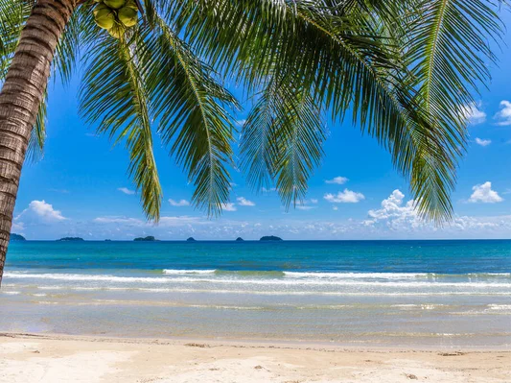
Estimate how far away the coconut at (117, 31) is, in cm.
324.4
